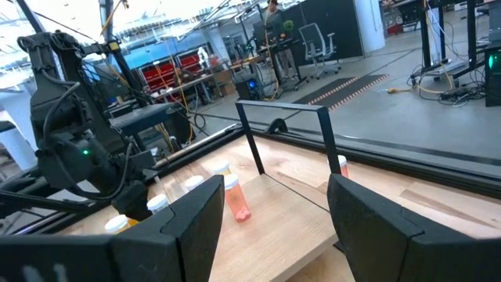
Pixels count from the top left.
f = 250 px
The horizontal direction the white cap at pixel [117, 222] must move in the image to reach the small red-filled bottle at pixel [233, 194] is right.
Gripper direction (vertical, image) to get away from the small red-filled bottle at pixel [233, 194]: up.
